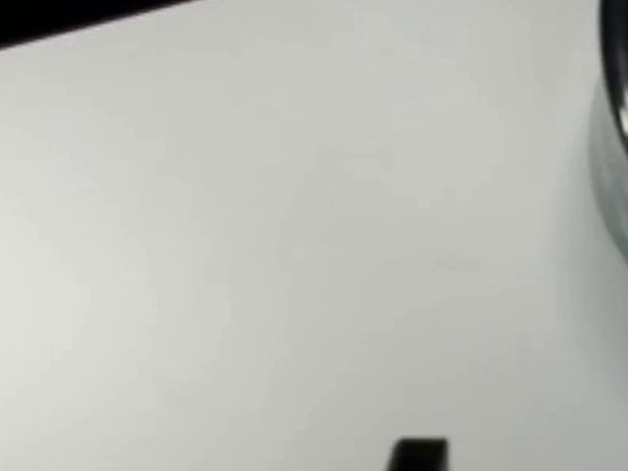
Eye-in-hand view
Input: Give the depth of the spot at pixel (222, 397) relative to the camera. (in cm)
Output: 26.9
Input: Give the depth of the spot at pixel (145, 43) relative to the camera. (in cm)
Output: 28.4
Input: Give the depth of the spot at pixel (526, 204) relative to the camera. (in cm)
Output: 26.4
Input: Give the depth of the spot at pixel (242, 451) relative to the camera. (in cm)
Output: 26.6
Input: Give the depth of the spot at pixel (515, 181) relative to the camera. (in cm)
Output: 26.5
